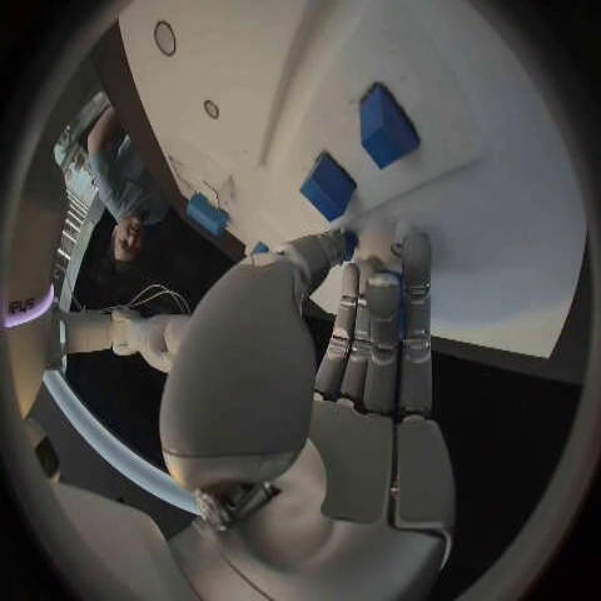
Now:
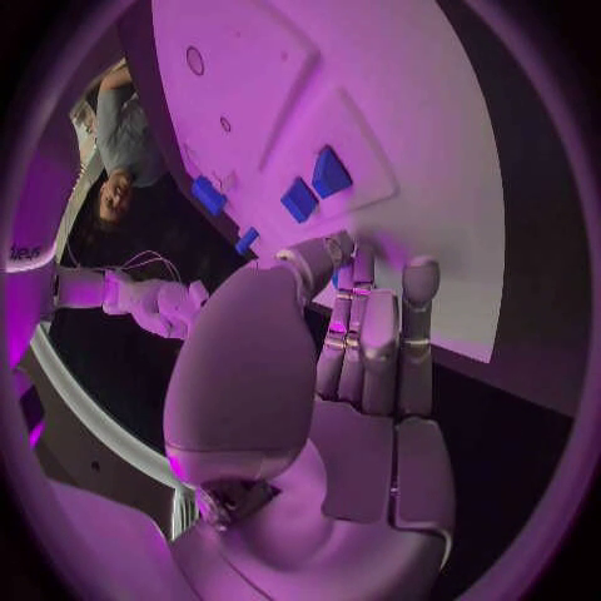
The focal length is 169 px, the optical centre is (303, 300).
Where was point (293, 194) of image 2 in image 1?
[320, 177]
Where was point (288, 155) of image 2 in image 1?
[305, 122]
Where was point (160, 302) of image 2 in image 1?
[168, 337]
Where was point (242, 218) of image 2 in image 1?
[246, 234]
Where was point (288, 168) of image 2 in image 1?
[307, 144]
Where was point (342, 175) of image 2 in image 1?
[405, 129]
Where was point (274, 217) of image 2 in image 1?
[287, 223]
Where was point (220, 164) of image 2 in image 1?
[213, 170]
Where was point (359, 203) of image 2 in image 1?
[426, 176]
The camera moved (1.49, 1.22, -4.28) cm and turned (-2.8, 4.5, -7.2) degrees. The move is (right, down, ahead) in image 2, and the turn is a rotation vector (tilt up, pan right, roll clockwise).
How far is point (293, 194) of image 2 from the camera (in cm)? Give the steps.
Match in image 1: (320, 177)
Lens distortion: too large to triangulate
Depth ~ 10.8 cm
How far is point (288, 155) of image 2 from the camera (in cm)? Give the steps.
Match in image 1: (305, 122)
Lens distortion: too large to triangulate
Depth ~ 10.3 cm
